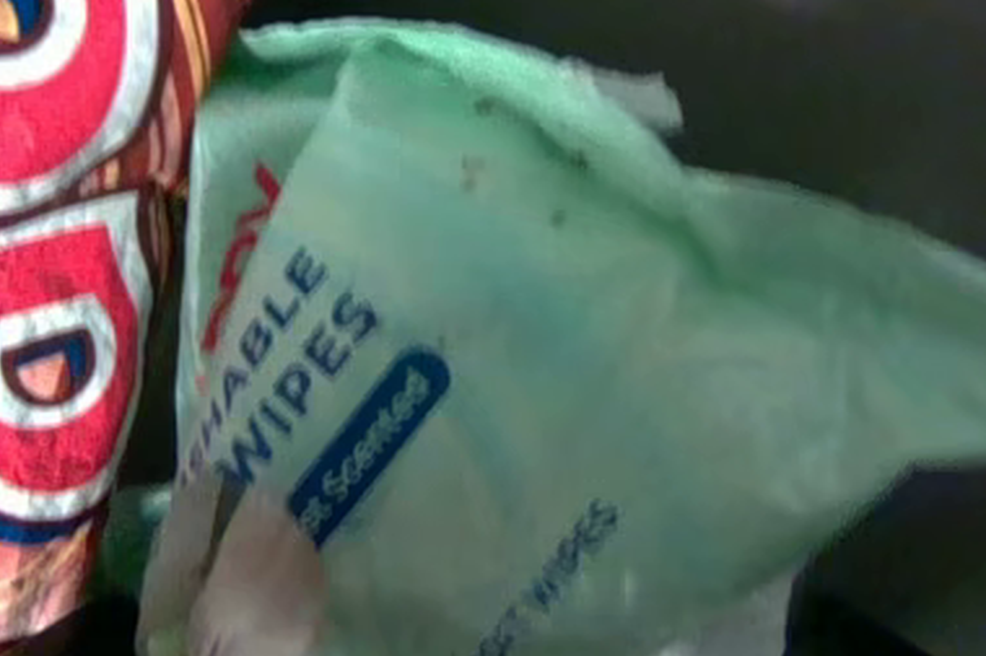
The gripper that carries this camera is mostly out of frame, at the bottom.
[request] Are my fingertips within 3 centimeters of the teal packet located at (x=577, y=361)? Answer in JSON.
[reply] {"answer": false}
